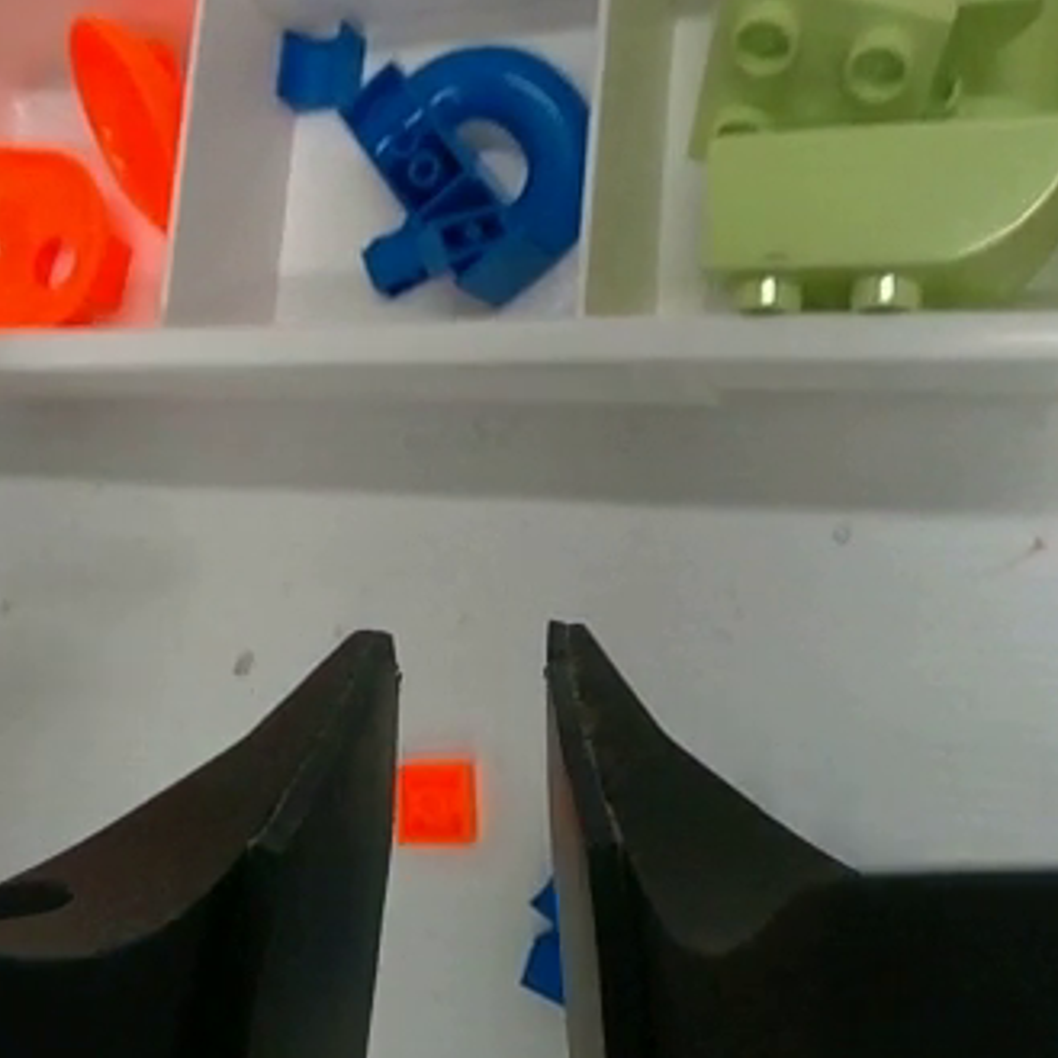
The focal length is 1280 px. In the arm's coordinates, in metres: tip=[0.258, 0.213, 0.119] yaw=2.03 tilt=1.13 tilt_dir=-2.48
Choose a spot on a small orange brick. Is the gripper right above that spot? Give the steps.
Small orange brick: at (438, 789)
Going straight down, the gripper lands at: (700, 695)
Error right in the image ≈ -0.053 m
Error up in the image ≈ -0.016 m
Image right, in the arm's axes = (cos(yaw), sin(yaw)) = (cos(2.03), sin(2.03)) = (-0.443, 0.896)
Image up, in the arm's axes = (-sin(yaw), cos(yaw)) = (-0.896, -0.443)
Move = error right × image right + error up × image up = -0.053 × (-0.443, 0.896) + (-0.016) × (-0.896, -0.443) = (0.038, -0.040) m
Target = tip + move = (0.258, 0.213) + (0.038, -0.040) = (0.296, 0.173) m
Distance to move = √(0.038² + (-0.040)²) = 0.055 m
Lined up (within 0.02 m)? 0.055 ≥ 0.02, so no
